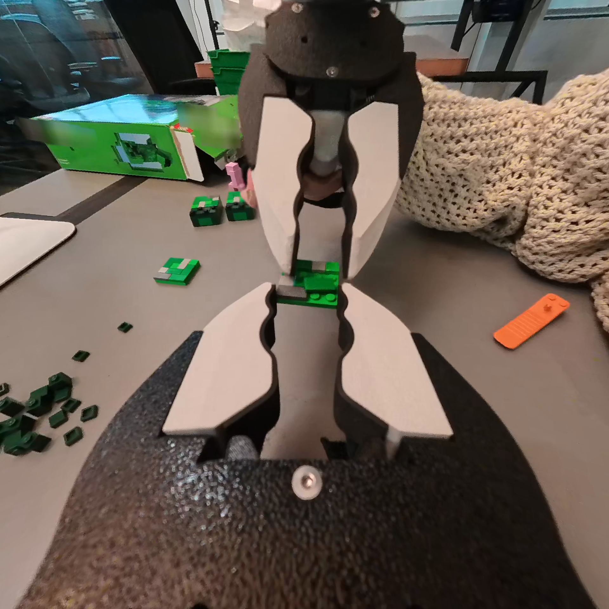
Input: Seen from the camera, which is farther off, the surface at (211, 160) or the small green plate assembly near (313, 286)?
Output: surface at (211, 160)
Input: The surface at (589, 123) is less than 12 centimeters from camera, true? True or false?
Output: False.
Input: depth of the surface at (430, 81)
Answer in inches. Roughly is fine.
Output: 8
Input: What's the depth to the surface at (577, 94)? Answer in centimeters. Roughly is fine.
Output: 18
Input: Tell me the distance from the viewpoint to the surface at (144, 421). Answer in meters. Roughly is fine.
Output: 0.06
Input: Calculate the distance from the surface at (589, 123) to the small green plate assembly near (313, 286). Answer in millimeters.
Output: 219
